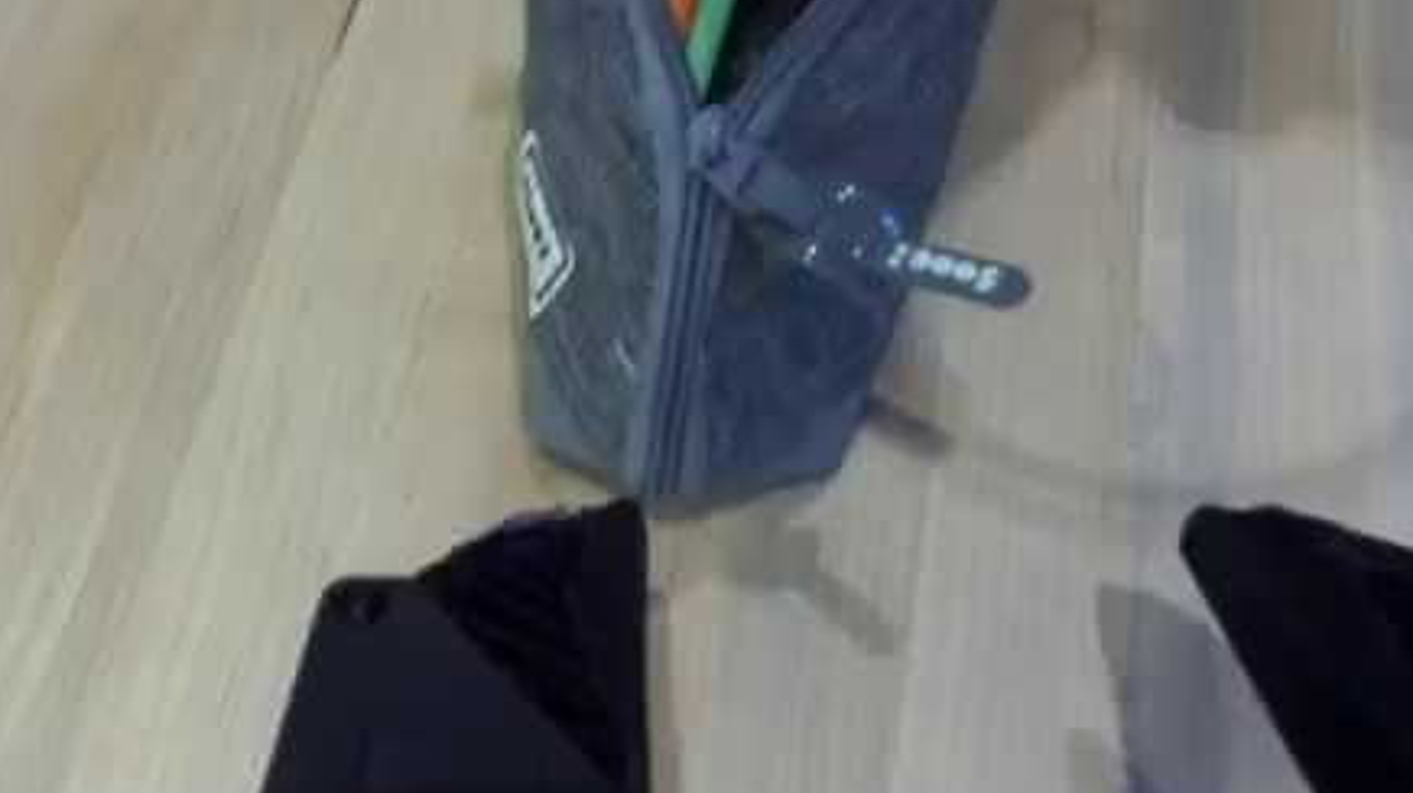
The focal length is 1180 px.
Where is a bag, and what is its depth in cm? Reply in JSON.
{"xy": [725, 232], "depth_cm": 21.7}
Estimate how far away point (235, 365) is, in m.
0.308
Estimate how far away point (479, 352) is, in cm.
30.2
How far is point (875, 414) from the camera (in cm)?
28.5
